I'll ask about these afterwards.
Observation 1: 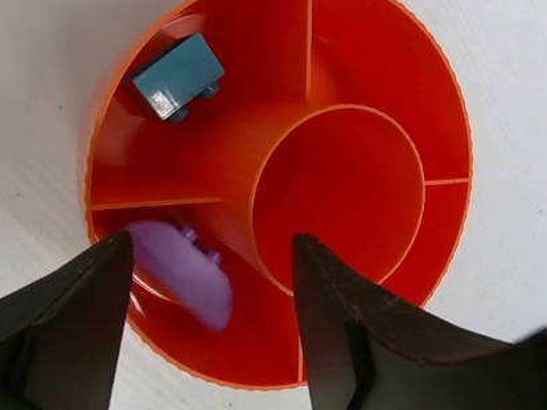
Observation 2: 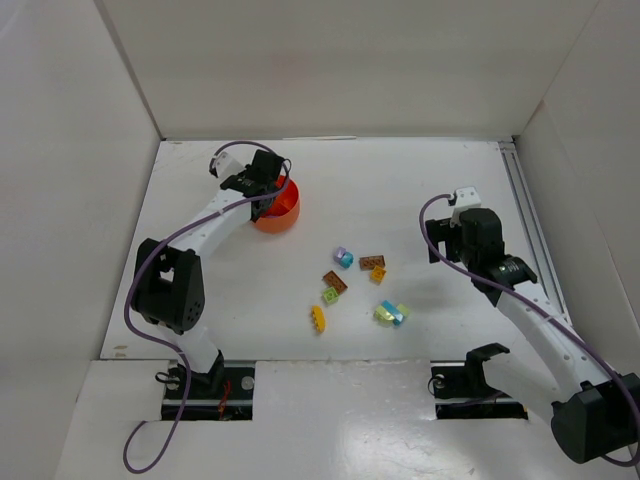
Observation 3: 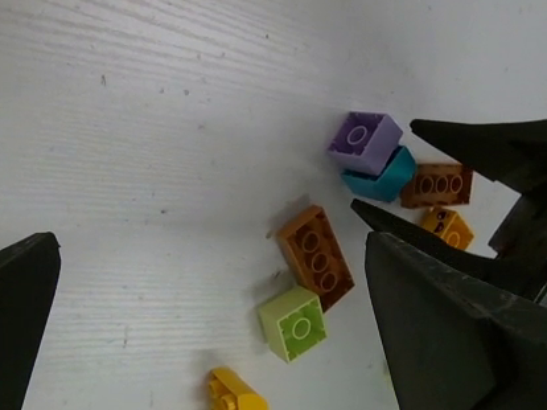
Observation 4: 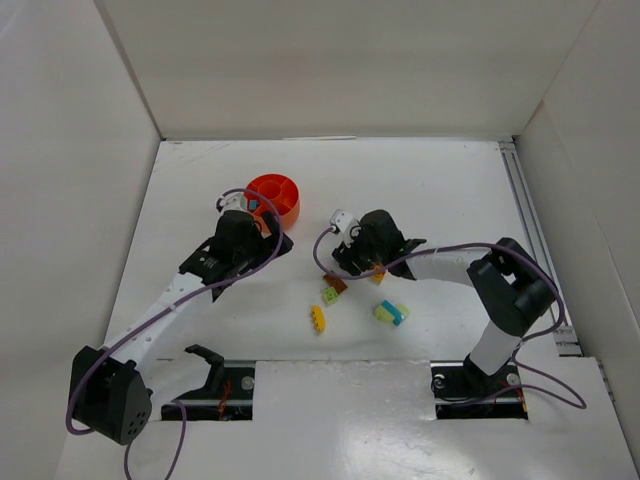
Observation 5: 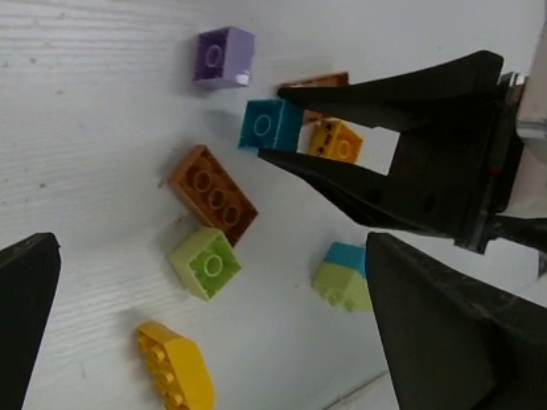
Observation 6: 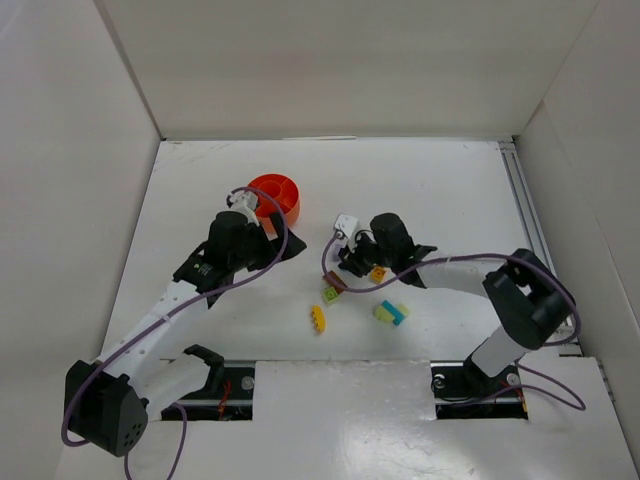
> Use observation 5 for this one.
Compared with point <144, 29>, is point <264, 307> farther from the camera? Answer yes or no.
Yes
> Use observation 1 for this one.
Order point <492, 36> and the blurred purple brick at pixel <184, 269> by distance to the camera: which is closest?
blurred purple brick at pixel <184, 269>
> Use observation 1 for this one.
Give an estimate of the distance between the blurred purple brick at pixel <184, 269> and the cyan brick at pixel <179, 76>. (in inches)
3
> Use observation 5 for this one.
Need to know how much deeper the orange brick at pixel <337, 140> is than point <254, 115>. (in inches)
3
